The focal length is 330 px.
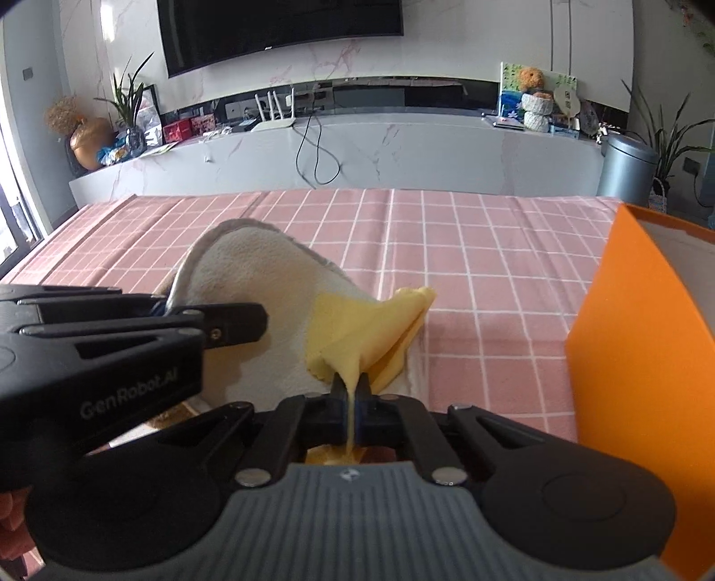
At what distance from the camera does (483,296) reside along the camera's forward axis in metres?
0.258

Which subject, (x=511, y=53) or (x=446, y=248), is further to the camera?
(x=511, y=53)

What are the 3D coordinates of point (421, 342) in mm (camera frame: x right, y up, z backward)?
(47, -28, -226)

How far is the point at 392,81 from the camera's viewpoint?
1282 mm

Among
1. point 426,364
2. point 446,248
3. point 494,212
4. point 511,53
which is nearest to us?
point 426,364

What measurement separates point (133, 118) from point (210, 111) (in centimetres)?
48.9

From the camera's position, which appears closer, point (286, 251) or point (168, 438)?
point (168, 438)

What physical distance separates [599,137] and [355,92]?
115.8cm

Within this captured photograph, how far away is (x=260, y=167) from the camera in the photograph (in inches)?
55.59

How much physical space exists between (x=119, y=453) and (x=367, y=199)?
1.286 feet

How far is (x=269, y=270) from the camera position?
0.560ft

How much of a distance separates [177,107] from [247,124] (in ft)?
1.821

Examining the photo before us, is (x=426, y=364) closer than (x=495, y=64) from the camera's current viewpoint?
Yes

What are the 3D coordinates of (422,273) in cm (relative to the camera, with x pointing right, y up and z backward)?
(6.0, 2.4, -28.5)

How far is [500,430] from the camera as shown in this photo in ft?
0.245

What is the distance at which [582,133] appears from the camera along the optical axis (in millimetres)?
1115

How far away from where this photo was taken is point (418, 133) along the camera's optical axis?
3.951 feet

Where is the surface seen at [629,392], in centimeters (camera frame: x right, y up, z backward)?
(13.0, -4.3, -11.2)

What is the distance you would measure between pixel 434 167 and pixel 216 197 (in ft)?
3.474

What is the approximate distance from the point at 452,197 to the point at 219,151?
4.474 feet

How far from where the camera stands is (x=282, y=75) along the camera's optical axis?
132.3 cm

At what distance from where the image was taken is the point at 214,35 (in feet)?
3.626

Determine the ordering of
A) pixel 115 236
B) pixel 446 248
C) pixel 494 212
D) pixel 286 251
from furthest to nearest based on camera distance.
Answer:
pixel 115 236 > pixel 494 212 > pixel 446 248 > pixel 286 251
